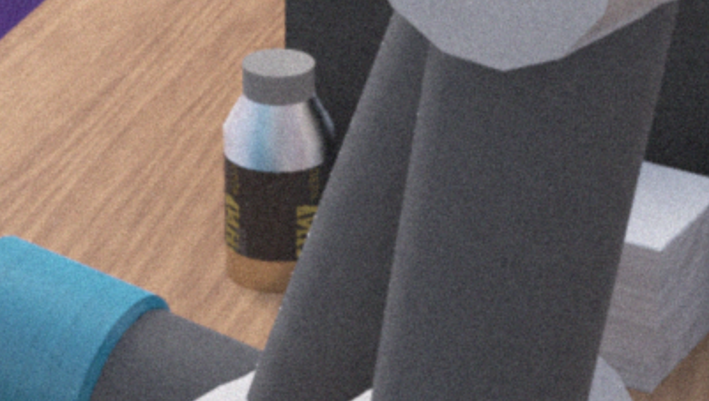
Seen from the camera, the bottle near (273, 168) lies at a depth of 0.92 metres.
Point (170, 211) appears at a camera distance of 1.02 metres.
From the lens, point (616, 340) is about 0.87 metres away.
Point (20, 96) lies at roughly 1.13 metres from the camera.
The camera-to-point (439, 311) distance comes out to 0.55 metres.
